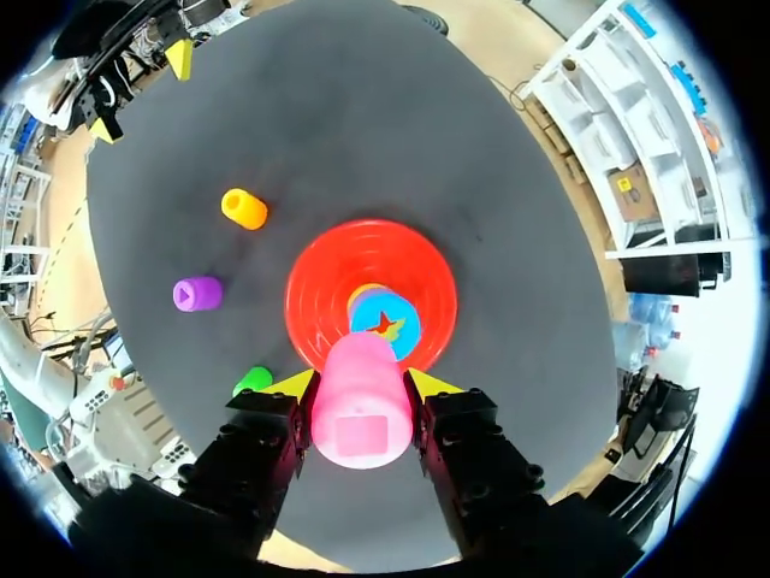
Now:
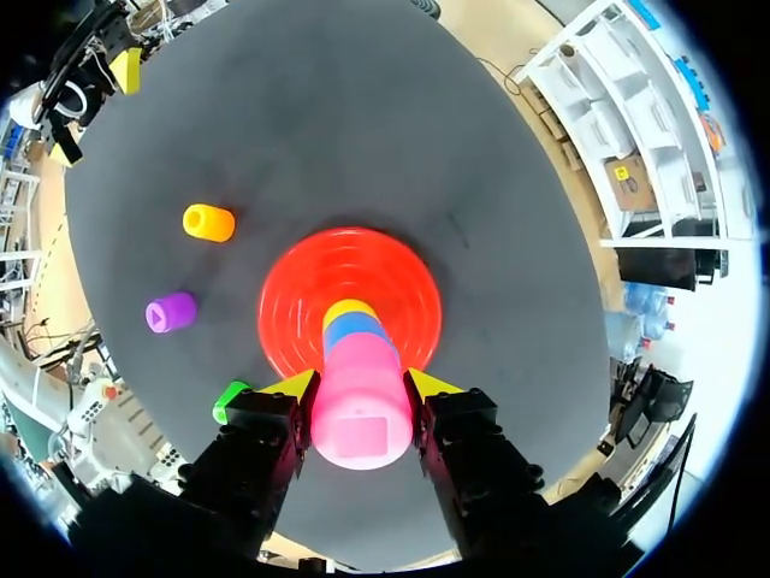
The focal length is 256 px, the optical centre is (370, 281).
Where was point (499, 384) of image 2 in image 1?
[508, 382]
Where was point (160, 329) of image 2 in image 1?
[187, 307]
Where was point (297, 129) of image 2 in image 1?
[327, 132]
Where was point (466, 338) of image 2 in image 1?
[478, 329]
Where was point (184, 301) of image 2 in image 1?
[211, 284]
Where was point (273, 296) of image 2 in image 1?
[301, 280]
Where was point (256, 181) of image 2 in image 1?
[288, 176]
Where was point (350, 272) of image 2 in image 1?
[374, 260]
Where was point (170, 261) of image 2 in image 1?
[198, 247]
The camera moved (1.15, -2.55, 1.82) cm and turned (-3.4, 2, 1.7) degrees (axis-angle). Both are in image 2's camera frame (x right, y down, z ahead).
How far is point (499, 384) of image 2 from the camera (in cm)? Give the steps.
Same point in image 1: (508, 382)
Lens distortion: too large to triangulate
Estimated depth ≈ 25.6 cm
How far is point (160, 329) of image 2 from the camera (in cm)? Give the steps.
Same point in image 1: (187, 307)
Lens distortion: too large to triangulate
Estimated depth ≈ 17.3 cm
